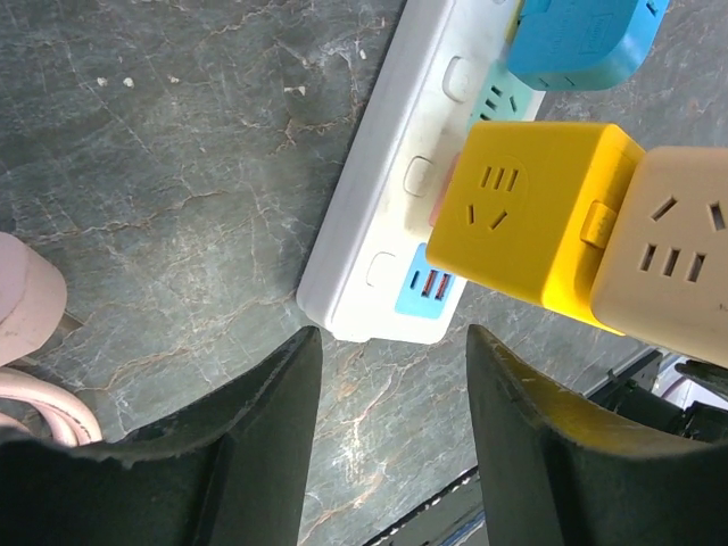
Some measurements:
Input: I'm checking: the point at (216, 309) further than 10 cm from the camera?
Output: Yep
Input: For this image, is the point at (367, 364) less than 11 cm away from the camera?
Output: Nope
Input: What depth does the camera see the point at (470, 229) at?
Output: About 17.2 cm
Input: quick check: the point at (216, 296) or the point at (694, 330) closer to cam?
Output: The point at (694, 330)
Input: please estimate depth for the point at (371, 328)
Output: About 21.5 cm
Input: From where this photo was taken, how far away is the point at (381, 211)?
Output: About 19.6 cm
Input: Find the real distance, not the image one, between the point at (381, 211) and the point at (216, 296).
Output: About 7.4 cm
